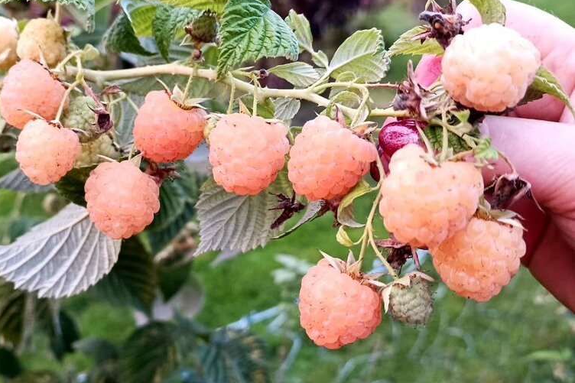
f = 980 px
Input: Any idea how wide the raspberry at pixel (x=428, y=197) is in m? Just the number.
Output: 0.021
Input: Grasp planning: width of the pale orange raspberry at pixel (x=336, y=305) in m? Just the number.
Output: 0.018
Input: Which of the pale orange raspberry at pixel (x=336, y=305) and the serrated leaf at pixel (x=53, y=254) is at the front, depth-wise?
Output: pale orange raspberry
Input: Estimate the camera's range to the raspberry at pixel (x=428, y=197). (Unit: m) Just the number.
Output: 0.191
